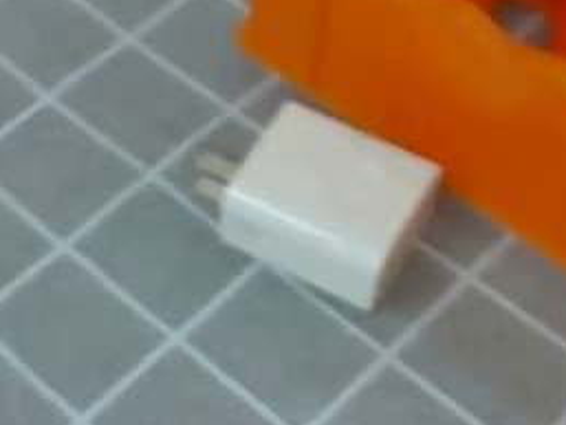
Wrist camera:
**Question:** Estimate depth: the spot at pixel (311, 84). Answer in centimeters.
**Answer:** ~45 cm

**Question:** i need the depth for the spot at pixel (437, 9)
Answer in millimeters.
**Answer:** ~402 mm

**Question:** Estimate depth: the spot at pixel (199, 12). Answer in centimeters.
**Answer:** ~47 cm

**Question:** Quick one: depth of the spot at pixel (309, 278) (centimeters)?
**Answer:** ~41 cm

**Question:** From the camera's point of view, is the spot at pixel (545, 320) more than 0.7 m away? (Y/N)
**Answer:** N

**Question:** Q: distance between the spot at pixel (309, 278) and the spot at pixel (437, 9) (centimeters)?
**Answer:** ~9 cm

